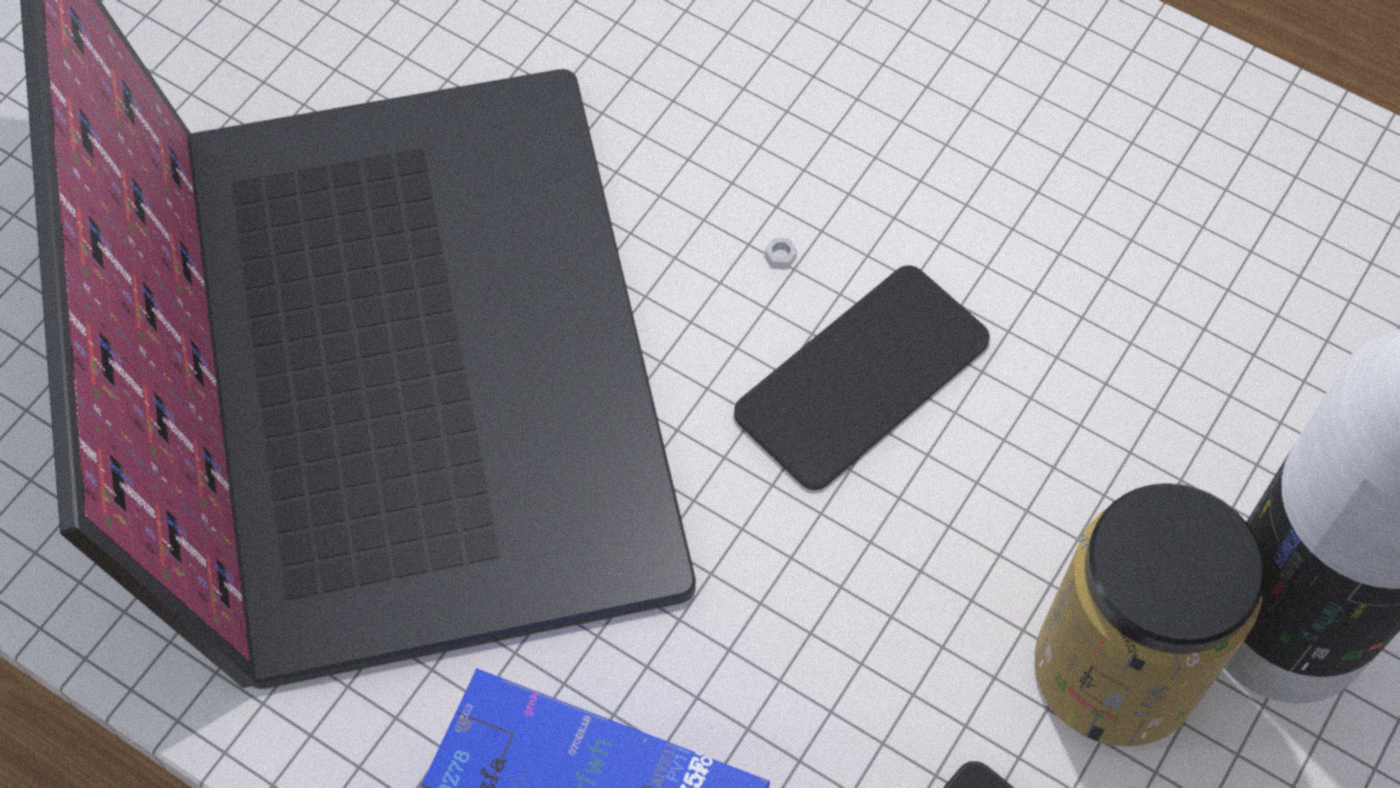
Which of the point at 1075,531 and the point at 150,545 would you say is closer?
the point at 150,545

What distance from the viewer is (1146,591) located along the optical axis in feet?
2.844

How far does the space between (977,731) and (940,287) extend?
0.257 metres

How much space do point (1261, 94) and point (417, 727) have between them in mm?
621

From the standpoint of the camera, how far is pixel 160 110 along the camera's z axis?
3.560ft

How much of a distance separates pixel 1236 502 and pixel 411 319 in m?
0.460

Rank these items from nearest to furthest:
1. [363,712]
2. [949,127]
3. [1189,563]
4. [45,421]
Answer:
[1189,563], [363,712], [45,421], [949,127]

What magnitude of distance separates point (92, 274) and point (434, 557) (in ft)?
0.758

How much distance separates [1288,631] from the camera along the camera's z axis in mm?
925

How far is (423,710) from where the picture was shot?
3.242 ft

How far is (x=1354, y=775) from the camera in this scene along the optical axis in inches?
38.38

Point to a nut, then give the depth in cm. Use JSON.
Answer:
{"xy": [784, 246], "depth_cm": 111.3}

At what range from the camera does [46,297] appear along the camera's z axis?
84.5 cm

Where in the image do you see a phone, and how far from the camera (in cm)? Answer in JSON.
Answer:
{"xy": [861, 377], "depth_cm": 106.9}

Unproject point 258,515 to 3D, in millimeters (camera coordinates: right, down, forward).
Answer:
(-232, 64, 1025)

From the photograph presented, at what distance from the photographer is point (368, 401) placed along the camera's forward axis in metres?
1.057

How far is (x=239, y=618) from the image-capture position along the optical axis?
980mm

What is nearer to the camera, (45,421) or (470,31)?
(45,421)

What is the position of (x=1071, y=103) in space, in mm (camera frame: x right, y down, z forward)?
(222, -174, 1166)
